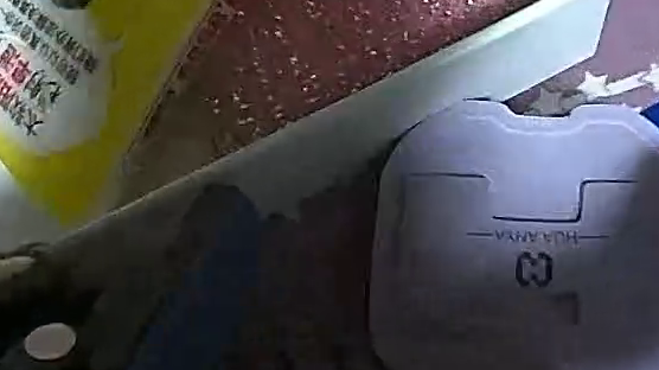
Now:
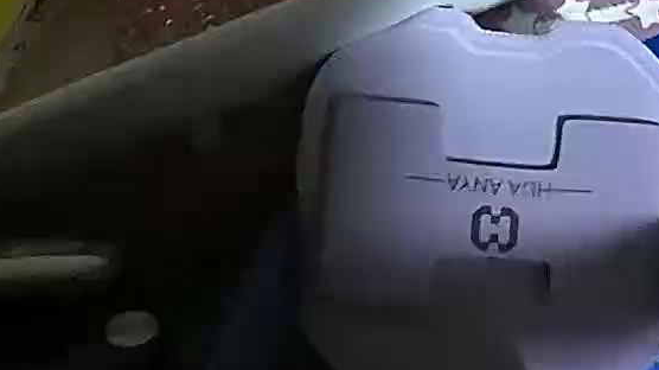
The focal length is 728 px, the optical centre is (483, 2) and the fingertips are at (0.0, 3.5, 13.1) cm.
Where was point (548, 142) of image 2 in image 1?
[573, 201]
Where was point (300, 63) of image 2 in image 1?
[368, 151]
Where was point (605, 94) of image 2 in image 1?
[616, 161]
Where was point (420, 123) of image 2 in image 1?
[471, 192]
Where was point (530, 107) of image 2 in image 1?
[559, 173]
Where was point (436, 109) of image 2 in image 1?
[483, 180]
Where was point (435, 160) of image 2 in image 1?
[485, 219]
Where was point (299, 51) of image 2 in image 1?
[364, 141]
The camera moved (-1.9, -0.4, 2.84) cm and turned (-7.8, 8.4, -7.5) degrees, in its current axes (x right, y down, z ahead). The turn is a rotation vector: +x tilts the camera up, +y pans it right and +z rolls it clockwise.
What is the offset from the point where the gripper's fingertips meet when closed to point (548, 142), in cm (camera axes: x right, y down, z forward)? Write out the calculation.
Same point in image 1: (573, 201)
Lens distortion: small
With the camera's turn undone = (573, 201) rotated by (7.8, -8.4, 7.5) degrees = (445, 100)
Parallax in x = 445 − 548 = -103 px
Pixels from centre = 445 − 483 = -38 px
Depth = (focal length × move right − pixels from centre × move ahead) / parallax = (728 × (-1.9) − (-38) × 2.84) / (-103) = (-1383.2 − (-107.92)) / (-103) = -1275.28 / (-103) = 12.4 cm
Right of the camera = (x − centre x) × depth / focal length = (548 − 483) × 12.4 / 728 = 1.1 cm
Down from the camera = (y − centre y) × depth / focal length = (142 − 2) × 12.4 / 728 = 2.4 cm
Offset = (right, down, depth) − fingertips = (1.1, 2.4, 12.4) − (0.0, 3.5, 13.1) = (1.1, -1.1, -0.7) cm
Between the fingers? maybe
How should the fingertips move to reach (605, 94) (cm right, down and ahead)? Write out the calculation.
Same point in image 1: (616, 161)
Lens distortion: small
With the camera's turn undone = (616, 161) rotated by (7.8, -8.4, 7.5) degrees = (492, 67)
Parallax in x = 492 − 605 = -113 px
Pixels from centre = 492 − 483 = 9 px
Depth = (focal length × move right − pixels from centre × move ahead) / parallax = (728 × (-1.9) − 9 × 2.84) / (-113) = (-1383.2 − 25.56) / (-113) = -1408.76 / (-113) = 12.5 cm
Right of the camera = (x − centre x) × depth / focal length = (605 − 483) × 12.5 / 728 = 2.1 cm
Down from the camera = (y − centre y) × depth / focal length = (94 − 2) × 12.5 / 728 = 1.6 cm
Offset = (right, down, depth) − fingertips = (2.1, 1.6, 12.5) − (0.0, 3.5, 13.1) = (2.1, -1.9, -0.6) cm
Between the fingers? no
